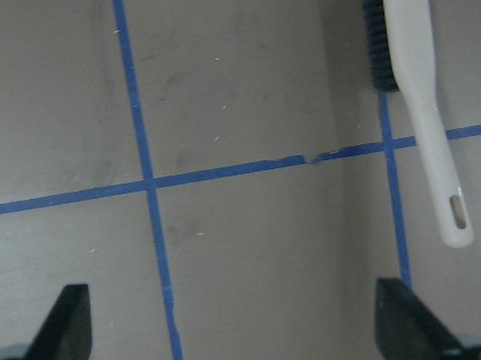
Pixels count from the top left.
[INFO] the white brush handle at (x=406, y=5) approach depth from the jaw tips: 10.5 in
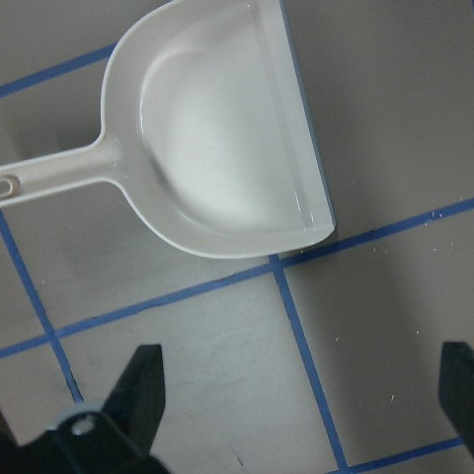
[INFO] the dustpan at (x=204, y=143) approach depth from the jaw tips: 11.0 in
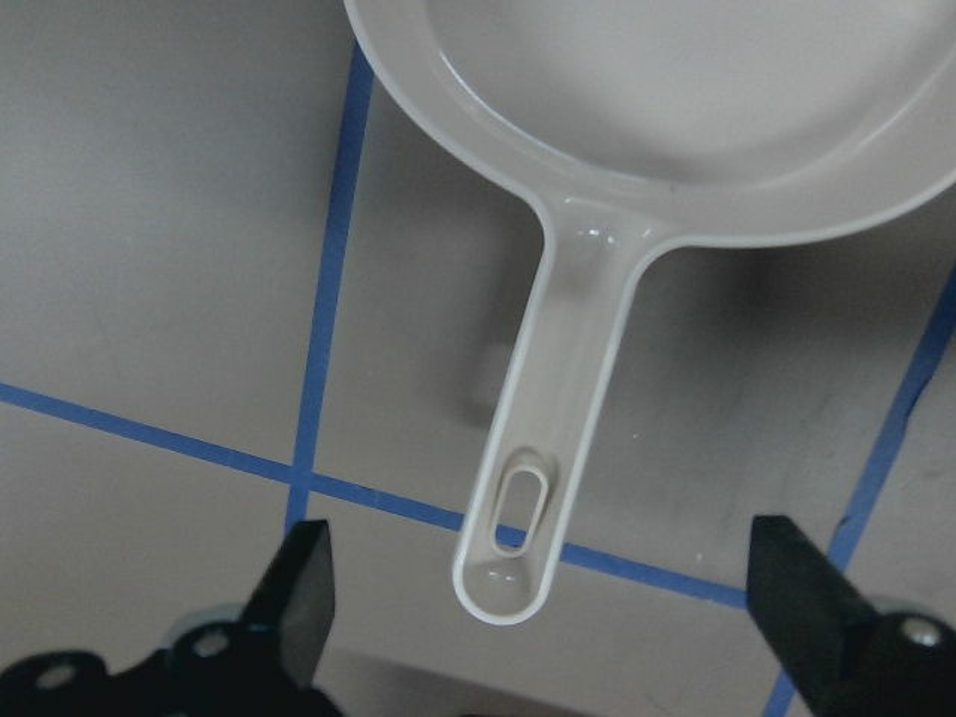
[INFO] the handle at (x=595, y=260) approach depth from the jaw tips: 2.8 in
